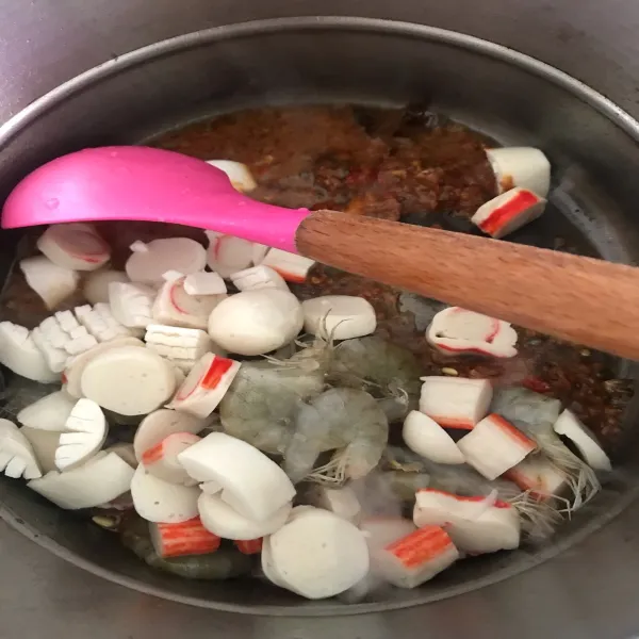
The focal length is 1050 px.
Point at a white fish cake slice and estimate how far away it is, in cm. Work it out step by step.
Location: (86, 482)
Edge pixels: (35, 491), (133, 471)
Span in pixels = √((133 - 35)² + (491 - 471)²) = 100 px
Actual span ≈ 3.4 cm
Distance from the camera = focal length · actual span / span in pixels = 1050 · 3.4 / 100 = 35.7 cm
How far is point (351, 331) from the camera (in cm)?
38.4
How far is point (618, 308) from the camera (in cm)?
29.1
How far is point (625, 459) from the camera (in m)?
0.369
